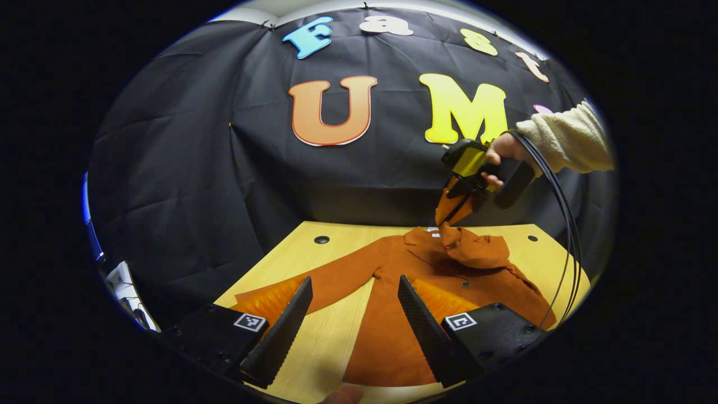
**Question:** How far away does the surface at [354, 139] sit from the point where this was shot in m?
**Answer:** 0.54 metres

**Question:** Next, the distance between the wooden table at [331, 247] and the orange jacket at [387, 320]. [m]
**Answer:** 0.33 metres

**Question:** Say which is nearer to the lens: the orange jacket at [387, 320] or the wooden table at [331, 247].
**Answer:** the orange jacket

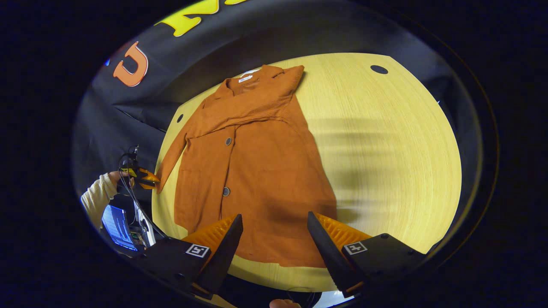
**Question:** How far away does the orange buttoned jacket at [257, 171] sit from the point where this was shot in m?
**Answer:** 0.25 metres

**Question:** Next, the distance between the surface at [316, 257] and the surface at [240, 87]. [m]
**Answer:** 0.54 metres

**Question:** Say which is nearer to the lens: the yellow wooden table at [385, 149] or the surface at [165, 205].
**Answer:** the yellow wooden table at [385, 149]

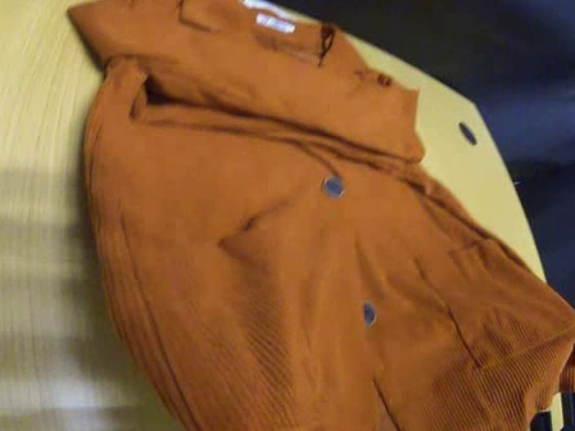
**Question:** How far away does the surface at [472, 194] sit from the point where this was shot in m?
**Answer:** 0.53 metres

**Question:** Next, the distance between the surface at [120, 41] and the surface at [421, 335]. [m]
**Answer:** 0.34 metres

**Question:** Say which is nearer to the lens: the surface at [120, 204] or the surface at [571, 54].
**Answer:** the surface at [120, 204]

